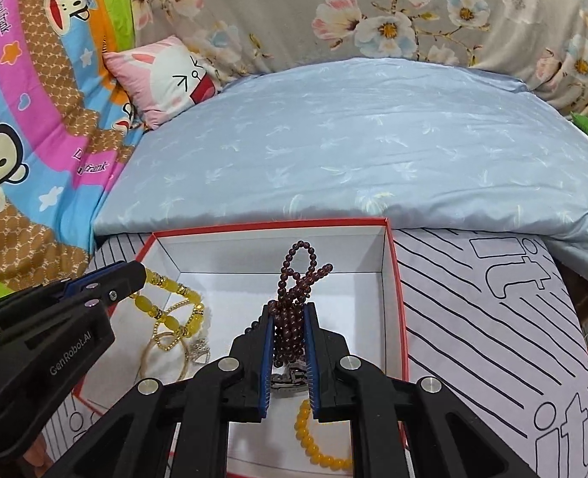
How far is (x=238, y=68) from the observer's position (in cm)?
85.5

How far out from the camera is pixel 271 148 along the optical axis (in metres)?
0.391

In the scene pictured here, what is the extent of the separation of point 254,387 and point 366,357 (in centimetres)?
13.9

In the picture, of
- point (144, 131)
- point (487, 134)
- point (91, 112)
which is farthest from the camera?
point (144, 131)

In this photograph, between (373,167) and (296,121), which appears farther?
(296,121)

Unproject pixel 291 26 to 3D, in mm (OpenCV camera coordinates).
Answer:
(-6, -743, 698)

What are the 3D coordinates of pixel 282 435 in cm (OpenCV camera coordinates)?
(-0.8, 13.7, 14.8)

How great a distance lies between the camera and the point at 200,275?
0.276 m

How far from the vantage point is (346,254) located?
22.5cm

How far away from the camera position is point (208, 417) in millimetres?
52

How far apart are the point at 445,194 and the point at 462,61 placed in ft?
2.796

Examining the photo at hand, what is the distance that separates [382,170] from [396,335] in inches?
8.31

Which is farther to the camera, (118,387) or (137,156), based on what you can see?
(137,156)

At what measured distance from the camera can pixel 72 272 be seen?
1.086 feet

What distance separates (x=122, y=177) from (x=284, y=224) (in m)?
0.449

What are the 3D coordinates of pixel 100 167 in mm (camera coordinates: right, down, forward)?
(-418, -161, 445)

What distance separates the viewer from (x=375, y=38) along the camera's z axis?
2.265ft

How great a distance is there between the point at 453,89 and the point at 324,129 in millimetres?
473

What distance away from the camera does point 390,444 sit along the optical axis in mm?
42

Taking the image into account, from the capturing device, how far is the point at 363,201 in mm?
260

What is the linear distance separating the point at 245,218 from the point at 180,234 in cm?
7.5

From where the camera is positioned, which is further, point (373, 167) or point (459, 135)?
point (459, 135)

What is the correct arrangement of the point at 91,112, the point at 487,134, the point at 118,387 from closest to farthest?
the point at 118,387 → the point at 487,134 → the point at 91,112
